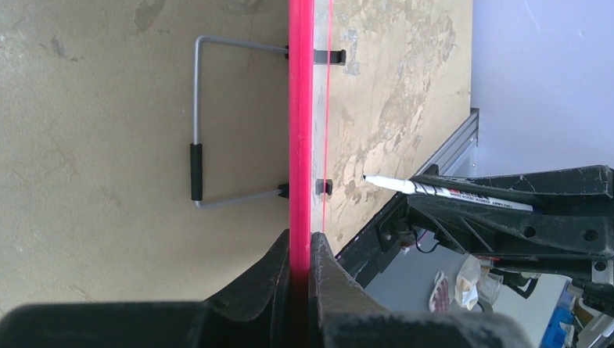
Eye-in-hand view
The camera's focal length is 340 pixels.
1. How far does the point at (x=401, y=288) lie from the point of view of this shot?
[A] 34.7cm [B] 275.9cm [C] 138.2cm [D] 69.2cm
D
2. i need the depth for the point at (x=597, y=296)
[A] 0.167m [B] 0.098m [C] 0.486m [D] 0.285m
D
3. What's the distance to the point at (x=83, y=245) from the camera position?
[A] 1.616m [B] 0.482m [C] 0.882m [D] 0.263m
D
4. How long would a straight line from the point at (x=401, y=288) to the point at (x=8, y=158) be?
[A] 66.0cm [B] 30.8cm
A
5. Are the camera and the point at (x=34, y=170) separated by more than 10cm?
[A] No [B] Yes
B
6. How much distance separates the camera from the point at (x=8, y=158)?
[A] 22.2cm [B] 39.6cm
A
